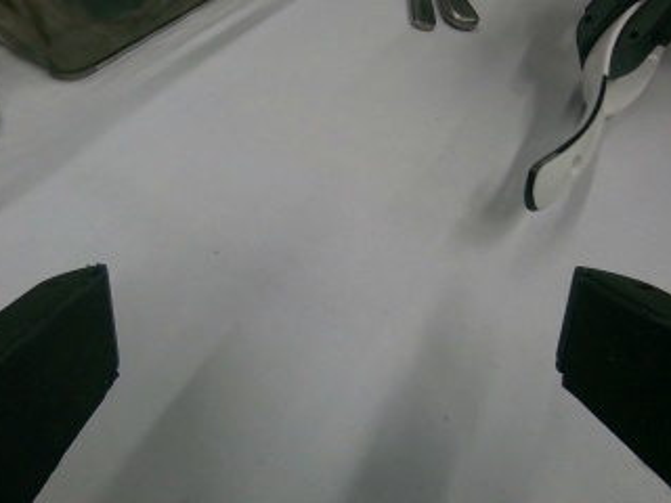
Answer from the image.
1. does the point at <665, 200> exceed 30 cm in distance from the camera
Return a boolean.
false
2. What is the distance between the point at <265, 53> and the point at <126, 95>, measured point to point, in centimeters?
Approximately 6.7 cm.
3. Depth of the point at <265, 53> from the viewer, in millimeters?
About 208 mm from the camera.
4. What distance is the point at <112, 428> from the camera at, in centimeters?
Maybe 10.5 cm.
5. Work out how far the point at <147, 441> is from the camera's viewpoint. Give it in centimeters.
Roughly 10.5 cm from the viewpoint.
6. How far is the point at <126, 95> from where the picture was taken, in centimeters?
The point at <126, 95> sits about 17.6 cm away.
